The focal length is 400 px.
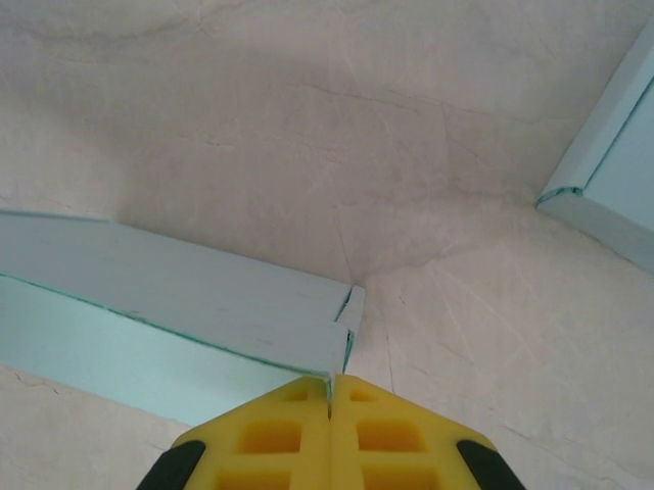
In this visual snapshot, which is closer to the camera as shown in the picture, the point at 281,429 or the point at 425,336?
the point at 281,429

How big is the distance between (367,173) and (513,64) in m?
0.090

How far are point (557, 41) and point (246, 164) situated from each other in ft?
0.560

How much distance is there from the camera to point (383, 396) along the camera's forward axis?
78 millimetres

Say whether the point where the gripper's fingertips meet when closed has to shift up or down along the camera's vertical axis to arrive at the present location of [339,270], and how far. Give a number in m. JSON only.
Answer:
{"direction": "up", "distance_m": 0.023}

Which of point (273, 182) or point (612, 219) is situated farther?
point (273, 182)

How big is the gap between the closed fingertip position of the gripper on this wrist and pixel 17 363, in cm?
9.9

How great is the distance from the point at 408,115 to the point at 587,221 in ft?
0.321

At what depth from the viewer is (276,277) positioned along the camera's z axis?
198mm

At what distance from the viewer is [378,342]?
20.9 centimetres

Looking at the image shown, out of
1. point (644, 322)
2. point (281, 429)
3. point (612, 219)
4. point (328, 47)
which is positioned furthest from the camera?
point (328, 47)

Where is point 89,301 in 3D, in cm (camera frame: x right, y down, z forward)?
(-6.4, 1.5, 10.9)

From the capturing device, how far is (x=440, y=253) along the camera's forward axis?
20.5 centimetres

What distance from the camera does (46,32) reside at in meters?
0.254

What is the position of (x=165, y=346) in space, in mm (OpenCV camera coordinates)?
(-43, 27, 109)

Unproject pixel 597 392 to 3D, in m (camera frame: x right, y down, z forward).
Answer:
(0.131, 0.070, 0.189)

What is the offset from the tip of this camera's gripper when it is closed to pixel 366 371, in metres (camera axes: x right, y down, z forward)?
(0.022, 0.030, 0.117)

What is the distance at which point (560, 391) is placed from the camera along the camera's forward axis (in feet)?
0.631

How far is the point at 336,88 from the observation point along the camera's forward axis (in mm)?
217

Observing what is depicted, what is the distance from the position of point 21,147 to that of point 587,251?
1.093 feet

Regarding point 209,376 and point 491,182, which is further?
point 491,182

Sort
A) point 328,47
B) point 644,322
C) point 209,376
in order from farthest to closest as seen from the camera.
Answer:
point 328,47, point 644,322, point 209,376

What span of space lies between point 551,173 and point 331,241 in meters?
0.114

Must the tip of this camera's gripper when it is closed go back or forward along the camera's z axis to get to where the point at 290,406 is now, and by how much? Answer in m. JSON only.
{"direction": "back", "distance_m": 0.018}

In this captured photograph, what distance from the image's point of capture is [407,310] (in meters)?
0.207

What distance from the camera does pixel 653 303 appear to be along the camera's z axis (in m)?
0.186

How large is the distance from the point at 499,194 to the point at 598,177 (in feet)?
0.160
